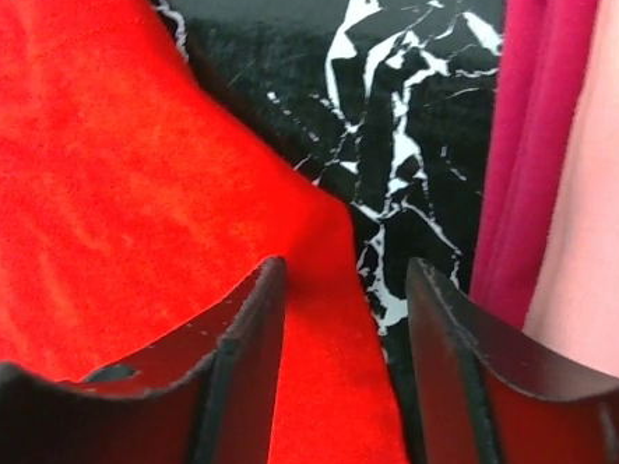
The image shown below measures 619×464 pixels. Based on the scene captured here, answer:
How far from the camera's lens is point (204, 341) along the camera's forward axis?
9.1cm

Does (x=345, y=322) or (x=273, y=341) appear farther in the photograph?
(x=345, y=322)

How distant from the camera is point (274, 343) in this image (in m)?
0.125

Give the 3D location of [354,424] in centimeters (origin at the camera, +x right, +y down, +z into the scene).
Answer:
(1.3, 5.4, 15.7)

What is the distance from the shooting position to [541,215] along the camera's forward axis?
4.81 inches

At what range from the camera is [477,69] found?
13.7 cm

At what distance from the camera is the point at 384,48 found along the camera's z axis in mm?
142

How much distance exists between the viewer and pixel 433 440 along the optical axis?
0.102m

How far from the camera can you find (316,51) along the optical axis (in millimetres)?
146

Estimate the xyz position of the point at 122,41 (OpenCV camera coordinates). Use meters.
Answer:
(-0.051, -0.052, 0.149)

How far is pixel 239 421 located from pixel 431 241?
80 mm

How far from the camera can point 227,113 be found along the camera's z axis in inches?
5.92

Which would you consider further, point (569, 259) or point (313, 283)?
point (313, 283)

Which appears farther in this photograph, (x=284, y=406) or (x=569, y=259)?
(x=284, y=406)

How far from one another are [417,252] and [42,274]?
11.4 cm

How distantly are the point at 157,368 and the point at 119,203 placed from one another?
0.095 m

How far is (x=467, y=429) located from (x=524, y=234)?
65mm
